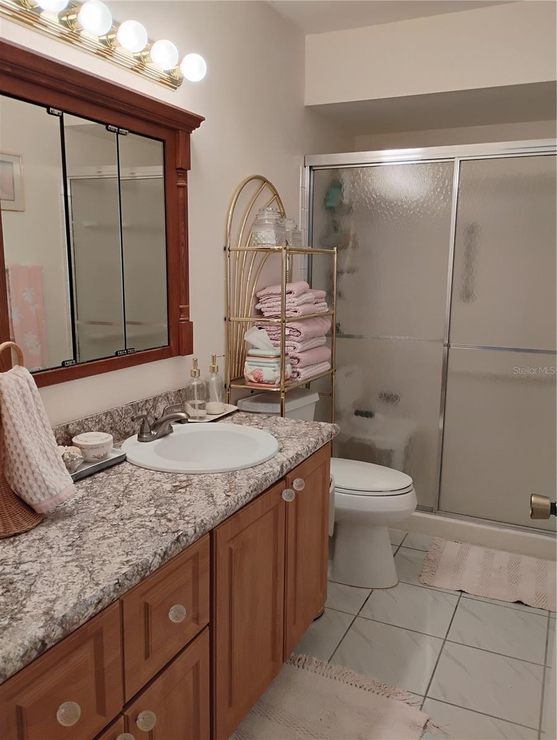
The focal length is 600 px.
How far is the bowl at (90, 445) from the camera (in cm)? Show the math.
Endpoints: (72, 444), (113, 444)
True span ≈ 11.6 cm
Span in the image = 113 − 72 = 41 px
Depth = focal length × true span / span in the image = 600 × 11.6 / 41 = 169.8 cm
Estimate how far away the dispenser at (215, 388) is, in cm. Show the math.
Endpoints: (215, 355), (215, 415)
True span ≈ 22.1 cm
Span in the image = 415 − 355 = 60 px
Depth = focal length × true span / span in the image = 600 × 22.1 / 60 = 221.0 cm
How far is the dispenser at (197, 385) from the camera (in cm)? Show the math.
Endpoints: (194, 357), (195, 420)
True span ≈ 22.7 cm
Span in the image = √((195 − 194)² + (420 − 357)²) = 63 px
Depth = focal length × true span / span in the image = 600 × 22.7 / 63 = 216.2 cm
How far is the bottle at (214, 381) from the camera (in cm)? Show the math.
Endpoints: (215, 355), (215, 415)
True span ≈ 22.0 cm
Span in the image = 415 − 355 = 60 px
Depth = focal length × true span / span in the image = 600 × 22.0 / 60 = 220.0 cm
